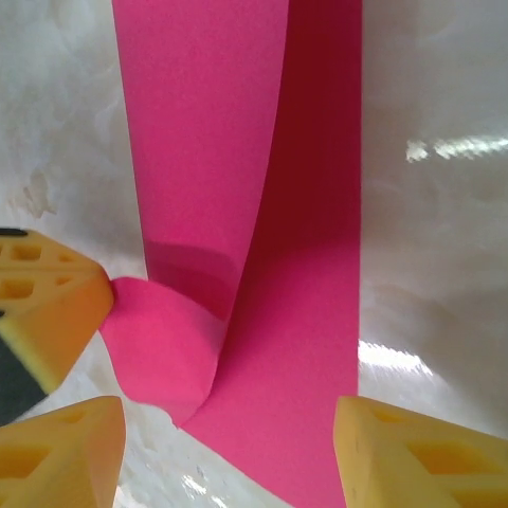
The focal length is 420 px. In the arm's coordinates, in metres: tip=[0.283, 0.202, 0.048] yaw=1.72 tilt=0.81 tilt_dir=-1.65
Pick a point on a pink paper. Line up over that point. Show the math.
Pink paper: pixel (202, 71)
Spot straight below the gripper: (326, 354)
Error right in the image ≈ -0.046 m
Error up in the image ≈ 0.079 m
Image right, in the arm's axes = (cos(yaw), sin(yaw)) = (cos(1.72), sin(1.72)) = (-0.149, 0.989)
Image up, in the arm's axes = (-sin(yaw), cos(yaw)) = (-0.989, -0.149)
Move = error right × image right + error up × image up = -0.046 × (-0.149, 0.989) + 0.079 × (-0.989, -0.149) = (-0.071, -0.057) m
New position = tip + move = (0.283, 0.202) + (-0.071, -0.057) = (0.212, 0.145) m
Length of the move = √((-0.071)² + (-0.057)²) = 0.091 m
Lined up already (within 0.02 m)? 0.091 ≥ 0.02, so no
